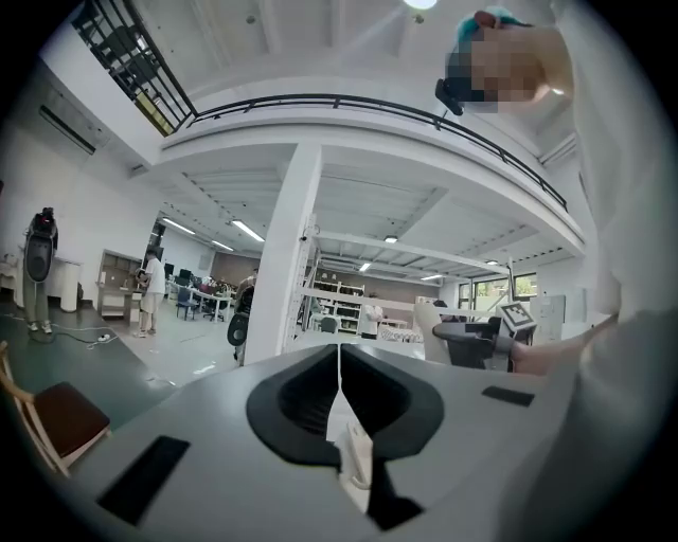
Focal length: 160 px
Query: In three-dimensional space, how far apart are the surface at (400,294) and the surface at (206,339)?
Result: ~517 cm.
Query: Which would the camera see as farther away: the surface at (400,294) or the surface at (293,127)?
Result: The surface at (400,294).
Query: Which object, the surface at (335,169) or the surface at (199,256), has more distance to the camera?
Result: The surface at (199,256).
